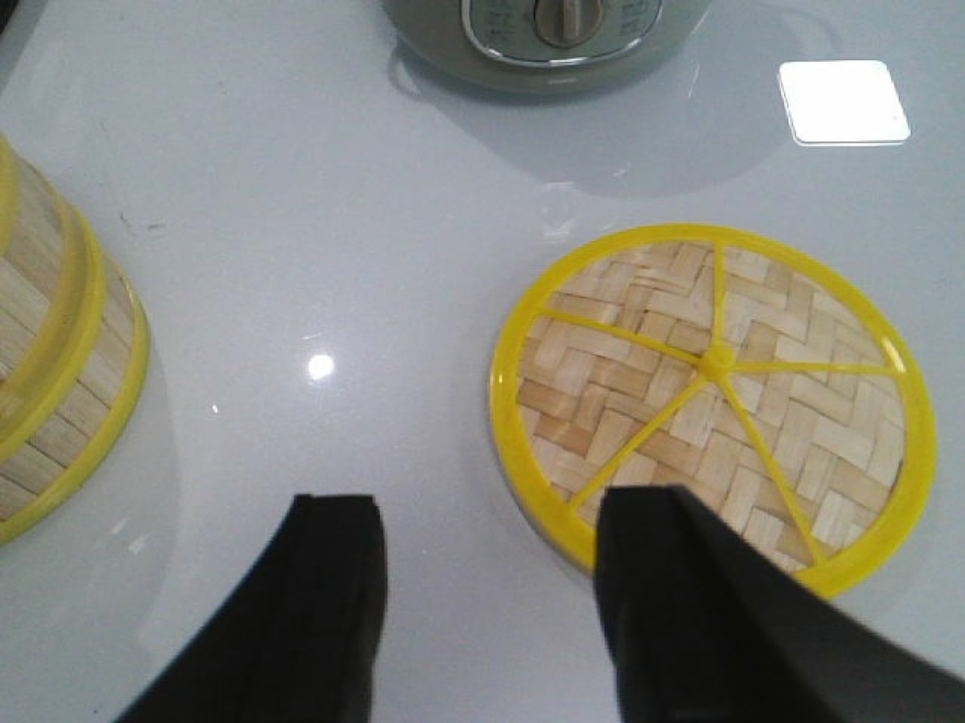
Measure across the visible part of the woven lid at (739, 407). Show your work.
Actual span ≈ 22.0 cm
Opposite edges: (490, 380), (932, 428)
Span in pixels = √((932 - 490)² + (428 - 380)²) = 445 px
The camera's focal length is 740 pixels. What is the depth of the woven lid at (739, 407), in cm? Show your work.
Distance from the camera = focal length × actual span / span in pixels = 740 × 22.0 / 445 = 36.6 cm
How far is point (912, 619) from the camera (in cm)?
34.5
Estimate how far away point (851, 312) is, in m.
0.403
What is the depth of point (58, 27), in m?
0.588
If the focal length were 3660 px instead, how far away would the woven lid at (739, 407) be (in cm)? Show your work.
Distance from the camera = focal length × actual span / span in pixels = 3660 × 22.0 / 445 = 180.9 cm
